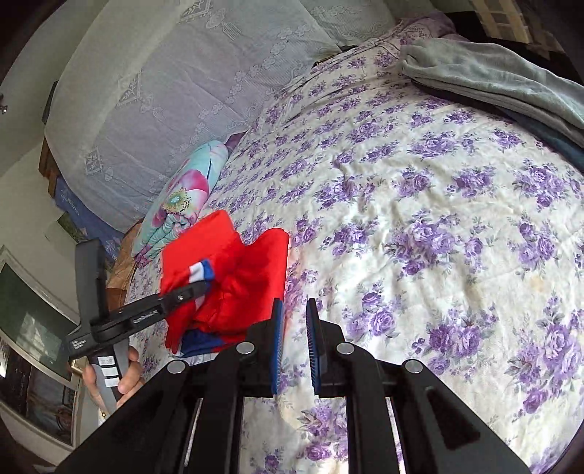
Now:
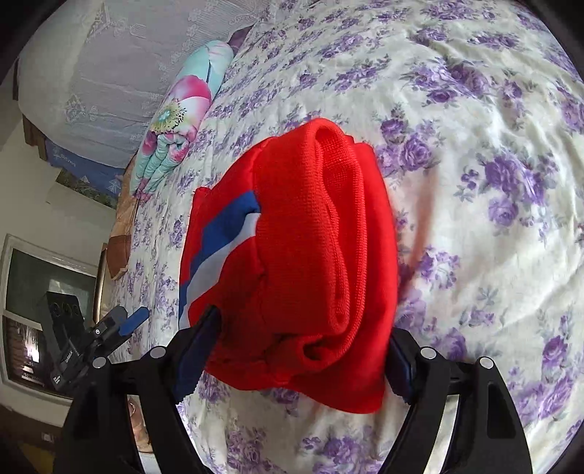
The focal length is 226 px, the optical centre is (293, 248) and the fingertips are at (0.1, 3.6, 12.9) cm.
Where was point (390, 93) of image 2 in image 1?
[305, 205]
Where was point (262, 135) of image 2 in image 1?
[242, 227]
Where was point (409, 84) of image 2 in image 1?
[316, 198]
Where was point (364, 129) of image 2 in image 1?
[290, 225]
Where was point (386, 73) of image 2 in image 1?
[308, 192]
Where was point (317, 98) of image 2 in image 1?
[273, 207]
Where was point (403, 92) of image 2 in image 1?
[311, 204]
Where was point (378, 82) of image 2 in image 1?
[302, 198]
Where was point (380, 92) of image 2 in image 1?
[301, 205]
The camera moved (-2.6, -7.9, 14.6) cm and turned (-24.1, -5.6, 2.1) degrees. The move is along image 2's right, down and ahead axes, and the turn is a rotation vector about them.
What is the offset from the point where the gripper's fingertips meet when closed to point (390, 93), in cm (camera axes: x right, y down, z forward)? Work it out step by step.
Match in image 1: (305, 205)
Lens distortion: too large to triangulate
Depth: about 12.3 cm
Right of the camera: about 7.0 cm
Down from the camera: about -11.2 cm
From the fingertips = (right, down, depth) - fingertips = (7.0, -11.2, 12.3) - (0.1, 3.6, 12.9) = (6.9, -14.8, -0.6) cm
Would the fingertips close on that exact spot? no
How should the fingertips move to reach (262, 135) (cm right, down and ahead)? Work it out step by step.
Match in image 1: (242, 227)
Lens distortion: too large to triangulate
Depth: about 22.9 cm
Right of the camera: about -3.5 cm
Down from the camera: about -12.7 cm
From the fingertips = (right, down, depth) - fingertips = (-3.5, -12.7, 22.9) - (0.1, 3.6, 12.9) = (-3.6, -16.3, 10.0) cm
Would the fingertips close on that exact spot? no
